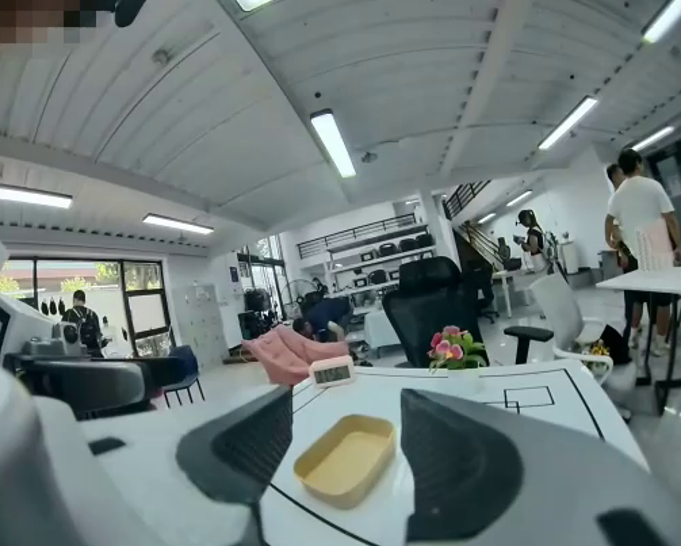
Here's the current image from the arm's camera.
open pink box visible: false
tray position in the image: (x=344, y=459)
